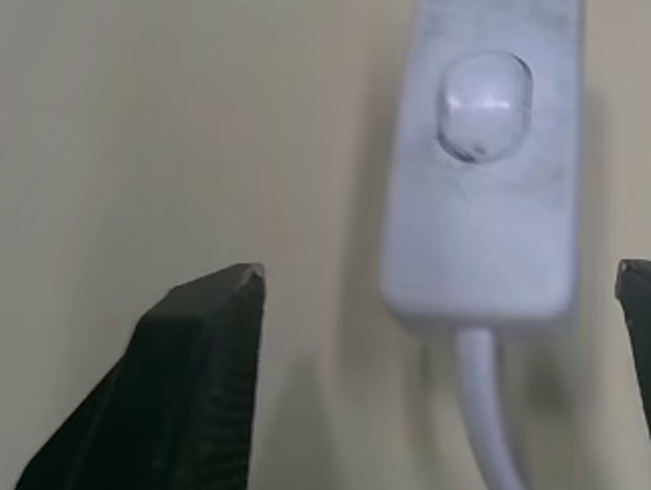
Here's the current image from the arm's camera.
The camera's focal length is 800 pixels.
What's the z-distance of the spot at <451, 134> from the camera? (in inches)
4.3
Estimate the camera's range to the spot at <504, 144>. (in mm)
106
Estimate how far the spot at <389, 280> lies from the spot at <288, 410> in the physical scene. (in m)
0.040
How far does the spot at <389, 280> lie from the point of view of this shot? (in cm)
10.5
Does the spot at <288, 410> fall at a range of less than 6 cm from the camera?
Nope.
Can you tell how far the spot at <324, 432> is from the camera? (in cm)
13.2
